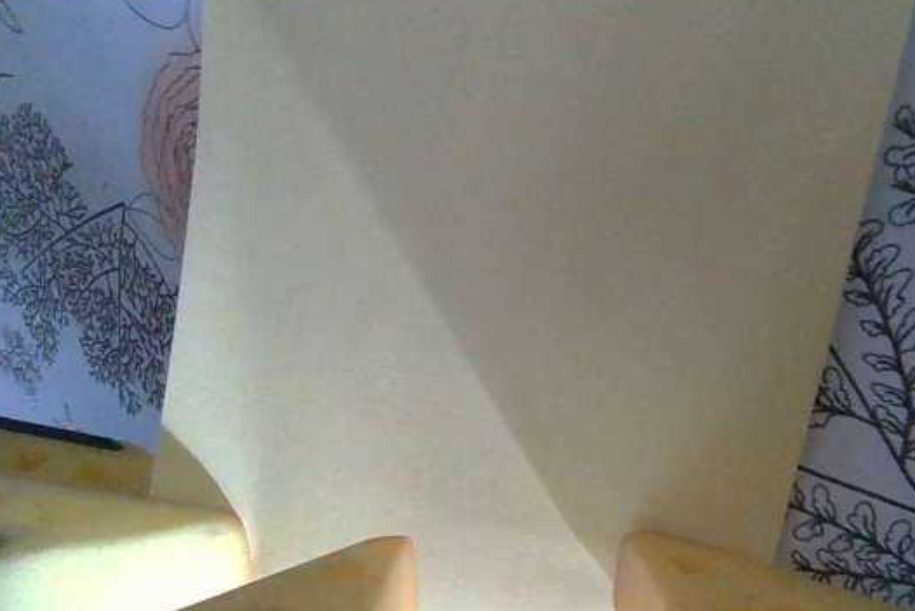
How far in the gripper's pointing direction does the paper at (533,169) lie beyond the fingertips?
16 millimetres.
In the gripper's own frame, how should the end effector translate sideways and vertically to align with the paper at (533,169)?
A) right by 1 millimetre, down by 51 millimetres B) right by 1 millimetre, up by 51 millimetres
B) right by 1 millimetre, up by 51 millimetres
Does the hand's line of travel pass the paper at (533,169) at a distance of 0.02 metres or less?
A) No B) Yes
A) No
